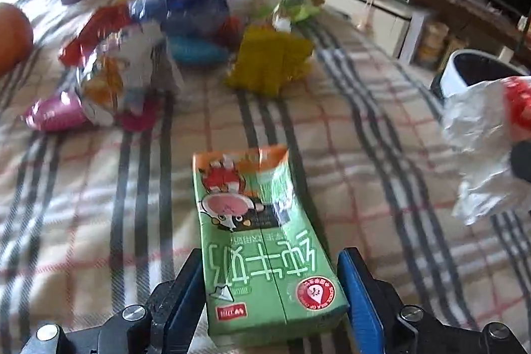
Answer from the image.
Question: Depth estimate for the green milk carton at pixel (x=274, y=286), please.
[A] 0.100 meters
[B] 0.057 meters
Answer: A

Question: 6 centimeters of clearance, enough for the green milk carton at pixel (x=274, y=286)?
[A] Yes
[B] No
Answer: A

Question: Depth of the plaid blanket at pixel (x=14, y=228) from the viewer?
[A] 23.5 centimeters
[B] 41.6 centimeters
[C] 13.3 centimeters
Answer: C

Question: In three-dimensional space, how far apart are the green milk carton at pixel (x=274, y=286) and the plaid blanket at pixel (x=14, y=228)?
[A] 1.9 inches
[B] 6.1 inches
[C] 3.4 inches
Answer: B

